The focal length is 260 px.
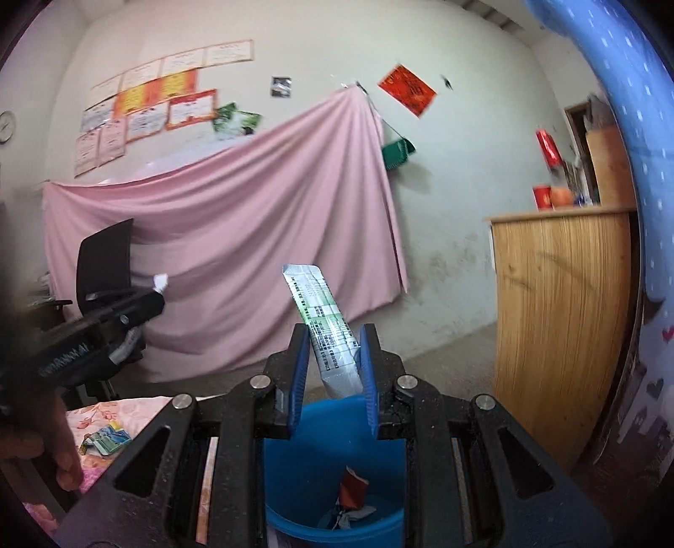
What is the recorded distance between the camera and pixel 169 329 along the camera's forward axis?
3.218 ft

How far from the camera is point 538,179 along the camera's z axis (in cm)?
166.1

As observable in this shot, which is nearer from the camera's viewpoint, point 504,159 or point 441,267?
point 441,267

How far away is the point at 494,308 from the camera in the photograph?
152.4 centimetres

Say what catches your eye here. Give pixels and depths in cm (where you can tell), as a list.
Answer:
- black office chair [105,261]
- blue bucket [295,472]: 32.6 cm

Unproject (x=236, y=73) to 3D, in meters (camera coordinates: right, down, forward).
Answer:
(-0.532, -1.078, 1.054)

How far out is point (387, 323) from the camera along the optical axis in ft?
4.319

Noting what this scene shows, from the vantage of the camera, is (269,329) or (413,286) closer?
(269,329)

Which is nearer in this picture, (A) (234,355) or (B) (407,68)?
(A) (234,355)

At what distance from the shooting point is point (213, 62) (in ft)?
3.318

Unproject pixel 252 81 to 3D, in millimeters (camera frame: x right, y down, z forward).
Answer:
(-432, -1009, 1083)

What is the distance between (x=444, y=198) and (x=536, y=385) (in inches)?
45.92

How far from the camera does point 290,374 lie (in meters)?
0.082

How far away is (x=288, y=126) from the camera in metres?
1.114

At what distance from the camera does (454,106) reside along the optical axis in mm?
1407

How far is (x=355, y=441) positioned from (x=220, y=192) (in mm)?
1063

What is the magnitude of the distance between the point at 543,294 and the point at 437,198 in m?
1.027

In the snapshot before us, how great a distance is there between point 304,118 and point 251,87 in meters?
0.366
